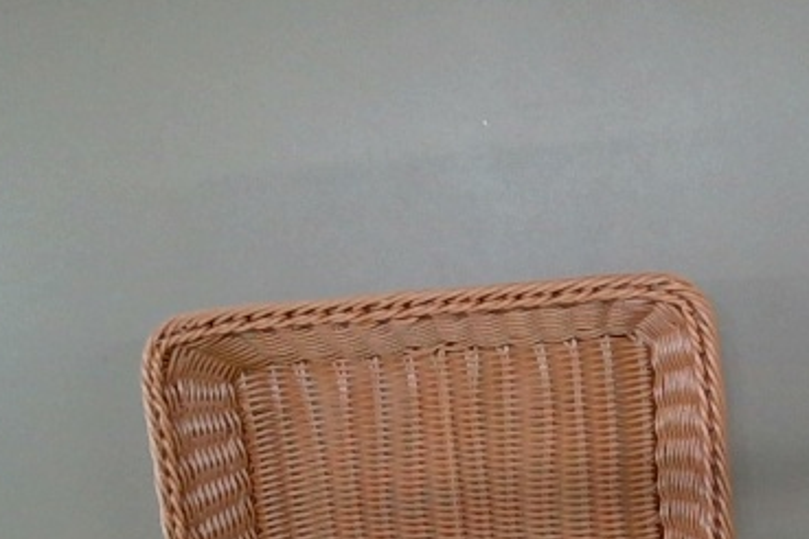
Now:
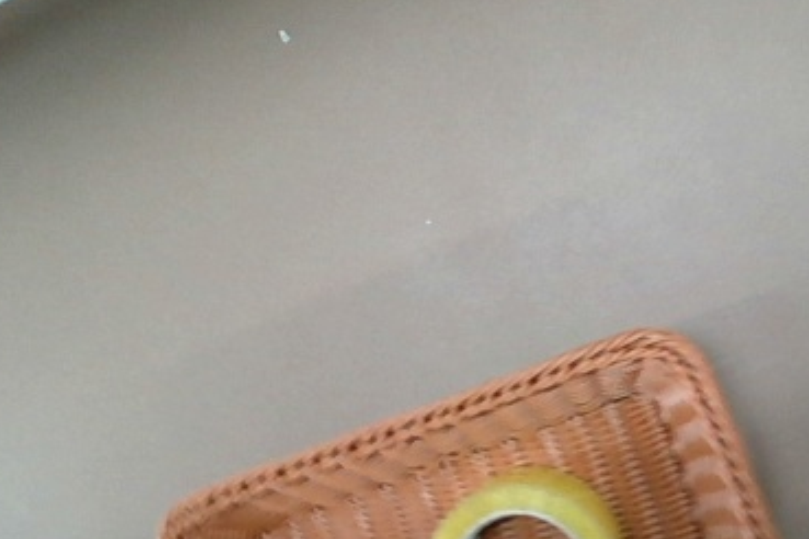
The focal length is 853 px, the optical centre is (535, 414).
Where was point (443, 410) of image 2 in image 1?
[464, 298]
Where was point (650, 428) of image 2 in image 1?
[637, 368]
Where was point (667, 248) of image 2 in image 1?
[697, 212]
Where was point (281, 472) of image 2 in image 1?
[290, 315]
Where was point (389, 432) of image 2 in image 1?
[406, 305]
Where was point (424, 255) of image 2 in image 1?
[472, 151]
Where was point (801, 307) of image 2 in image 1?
[797, 299]
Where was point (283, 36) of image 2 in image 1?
out of view
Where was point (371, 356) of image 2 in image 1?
[395, 231]
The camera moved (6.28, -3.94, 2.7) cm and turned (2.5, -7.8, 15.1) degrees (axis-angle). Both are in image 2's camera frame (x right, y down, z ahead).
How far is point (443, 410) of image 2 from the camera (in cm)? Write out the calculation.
Match in image 1: (464, 298)
Lens distortion: small
Corrected for the turn = (464, 298) rotated by (-2.5, 7.8, -15.1) degrees = (556, 343)
Parallax in x = 556 - 443 = 113 px
Pixels from centre = 556 - 535 = 21 px
Depth = (focal length * move right - pixels from centre * move ahead) / parallax = (853 * 6.28 - 21 * 2.7) / 113 = (5356.84 - 56.7) / 113 = 5300.14 / 113 = 46.9 cm
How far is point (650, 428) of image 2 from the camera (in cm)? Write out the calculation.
Match in image 1: (637, 368)
Lens distortion: small
Corrected for the turn = (637, 368) rotated by (-2.5, 7.8, -15.1) degrees = (745, 363)
Parallax in x = 745 - 650 = 95 px
Pixels from centre = 745 - 535 = 210 px
Depth = (focal length * move right - pixels from centre * move ahead) / parallax = (853 * 6.28 - 210 * 2.7) / 95 = (5356.84 - 567) / 95 = 4789.84 / 95 = 50.4 cm
